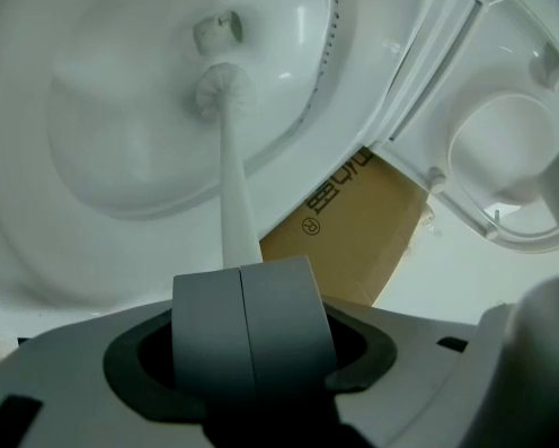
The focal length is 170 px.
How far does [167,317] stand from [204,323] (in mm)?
22

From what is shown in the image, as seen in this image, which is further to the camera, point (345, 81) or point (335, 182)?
point (335, 182)

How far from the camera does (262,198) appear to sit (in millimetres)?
237

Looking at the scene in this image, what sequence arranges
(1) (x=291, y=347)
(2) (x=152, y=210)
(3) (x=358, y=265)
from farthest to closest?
(3) (x=358, y=265), (2) (x=152, y=210), (1) (x=291, y=347)

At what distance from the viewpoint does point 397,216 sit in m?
0.374

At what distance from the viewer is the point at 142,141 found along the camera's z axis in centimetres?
16.2

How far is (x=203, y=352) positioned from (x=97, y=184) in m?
0.228

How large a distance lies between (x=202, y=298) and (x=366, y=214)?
1.203 feet

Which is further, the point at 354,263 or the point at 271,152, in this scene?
the point at 354,263

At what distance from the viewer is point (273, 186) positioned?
0.814ft

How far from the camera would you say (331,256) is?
319 mm

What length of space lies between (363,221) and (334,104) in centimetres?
23.7

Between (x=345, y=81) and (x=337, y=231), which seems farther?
(x=337, y=231)

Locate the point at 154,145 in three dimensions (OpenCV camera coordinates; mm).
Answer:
(-165, -106, 178)

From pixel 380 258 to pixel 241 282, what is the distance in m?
0.344

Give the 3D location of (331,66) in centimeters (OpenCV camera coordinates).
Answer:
(9.8, -26.3, 22.0)

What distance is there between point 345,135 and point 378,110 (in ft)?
0.235

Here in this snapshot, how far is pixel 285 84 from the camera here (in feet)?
0.855

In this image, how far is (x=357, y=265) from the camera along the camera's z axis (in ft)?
1.057

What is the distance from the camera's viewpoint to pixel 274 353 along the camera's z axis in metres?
0.062

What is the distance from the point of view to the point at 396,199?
38.7 centimetres

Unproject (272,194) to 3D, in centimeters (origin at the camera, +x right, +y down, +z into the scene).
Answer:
(-1.0, -4.2, 24.3)

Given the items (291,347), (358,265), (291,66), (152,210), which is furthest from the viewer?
(358,265)
